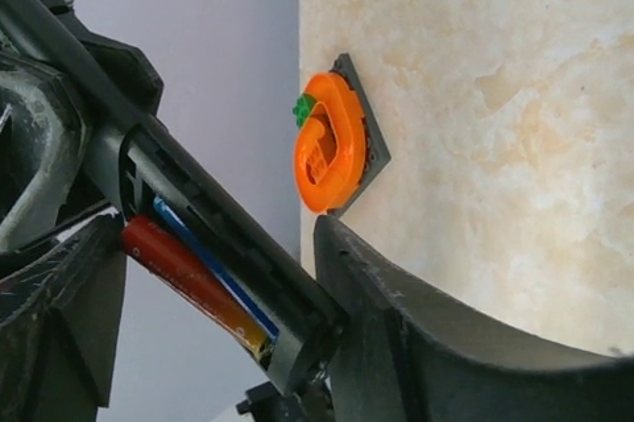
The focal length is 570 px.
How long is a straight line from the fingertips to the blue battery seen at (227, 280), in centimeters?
3.2
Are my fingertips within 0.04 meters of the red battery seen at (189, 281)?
Yes
